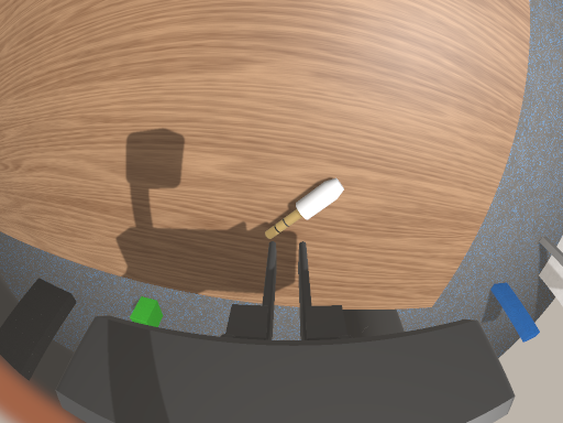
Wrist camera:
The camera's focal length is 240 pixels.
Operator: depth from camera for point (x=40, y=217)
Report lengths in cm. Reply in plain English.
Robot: Point (x=40, y=217) sits about 17.5 centimetres away.
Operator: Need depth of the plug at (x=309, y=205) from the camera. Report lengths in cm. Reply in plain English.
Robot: Its depth is about 14.3 centimetres.
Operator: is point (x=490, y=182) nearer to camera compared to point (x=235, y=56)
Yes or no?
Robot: No
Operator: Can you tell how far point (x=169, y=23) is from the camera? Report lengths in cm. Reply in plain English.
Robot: Depth: 10.0 centimetres.
